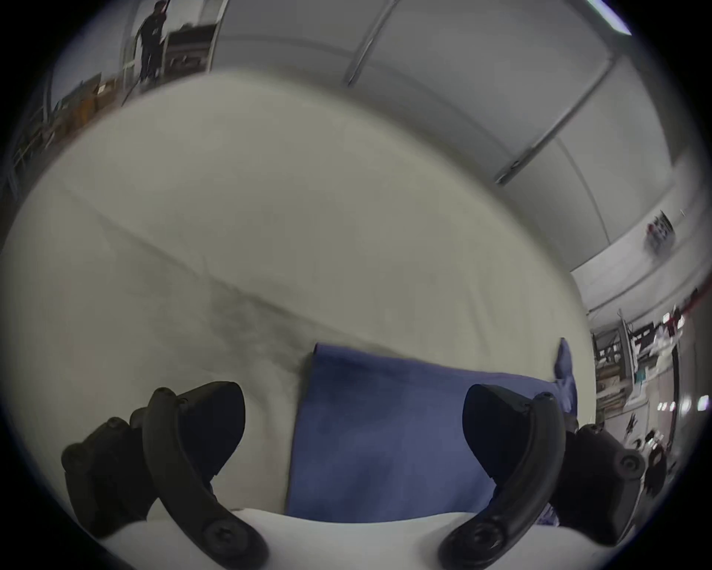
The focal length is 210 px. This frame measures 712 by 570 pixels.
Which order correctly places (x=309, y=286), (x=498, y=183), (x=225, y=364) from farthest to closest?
(x=498, y=183)
(x=309, y=286)
(x=225, y=364)

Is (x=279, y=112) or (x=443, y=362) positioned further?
(x=279, y=112)

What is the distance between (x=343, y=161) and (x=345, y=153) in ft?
0.062

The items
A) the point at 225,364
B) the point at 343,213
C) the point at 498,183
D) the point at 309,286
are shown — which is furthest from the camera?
the point at 498,183

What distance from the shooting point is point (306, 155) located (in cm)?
18.1

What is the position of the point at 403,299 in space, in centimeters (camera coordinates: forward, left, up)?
(15.6, -3.6, -1.0)

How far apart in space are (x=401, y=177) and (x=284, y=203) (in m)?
0.154

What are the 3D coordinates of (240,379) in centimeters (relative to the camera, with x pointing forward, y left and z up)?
(9.4, 6.1, -4.9)

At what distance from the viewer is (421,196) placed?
0.229 metres

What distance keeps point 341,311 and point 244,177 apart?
0.132 meters

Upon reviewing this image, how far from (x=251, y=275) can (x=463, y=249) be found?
0.217 meters

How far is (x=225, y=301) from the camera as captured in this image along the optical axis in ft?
0.345

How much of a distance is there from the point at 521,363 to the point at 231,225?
330mm

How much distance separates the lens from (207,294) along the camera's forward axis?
0.102 meters

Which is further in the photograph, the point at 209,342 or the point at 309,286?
the point at 309,286

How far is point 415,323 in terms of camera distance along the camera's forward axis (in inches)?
6.00

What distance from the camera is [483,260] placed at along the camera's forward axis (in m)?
0.234

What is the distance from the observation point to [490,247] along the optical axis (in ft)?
0.852

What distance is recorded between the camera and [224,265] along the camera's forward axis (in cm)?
11.2

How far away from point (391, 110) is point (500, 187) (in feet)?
1.226

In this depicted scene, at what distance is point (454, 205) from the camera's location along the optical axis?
0.260m

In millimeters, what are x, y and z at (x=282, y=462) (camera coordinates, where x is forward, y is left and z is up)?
(84, 40, -96)
